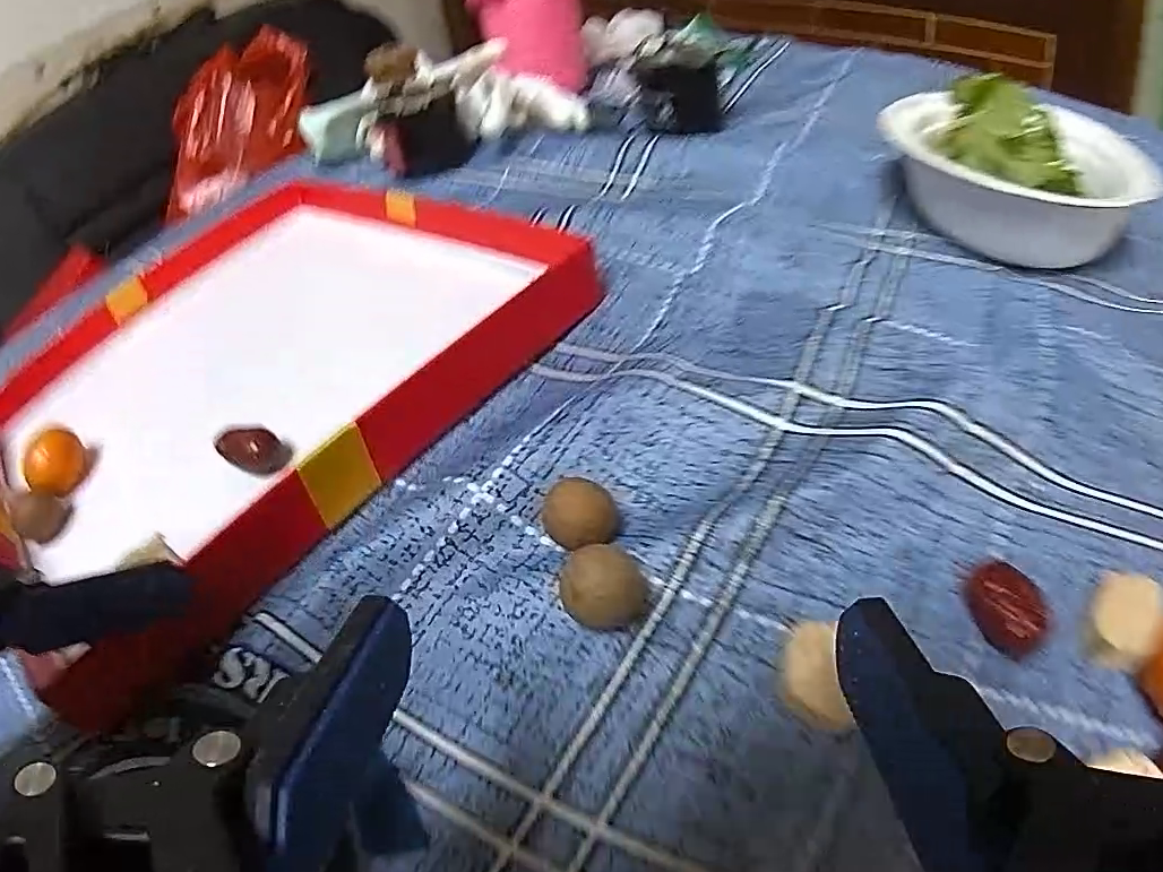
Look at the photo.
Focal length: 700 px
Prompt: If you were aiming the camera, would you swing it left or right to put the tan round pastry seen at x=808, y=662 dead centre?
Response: right

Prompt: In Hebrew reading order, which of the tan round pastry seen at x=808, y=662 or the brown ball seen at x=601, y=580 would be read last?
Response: the brown ball

